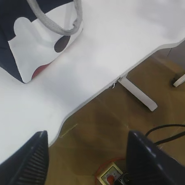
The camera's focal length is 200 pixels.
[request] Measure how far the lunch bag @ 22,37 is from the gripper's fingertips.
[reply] Approximately 310mm.
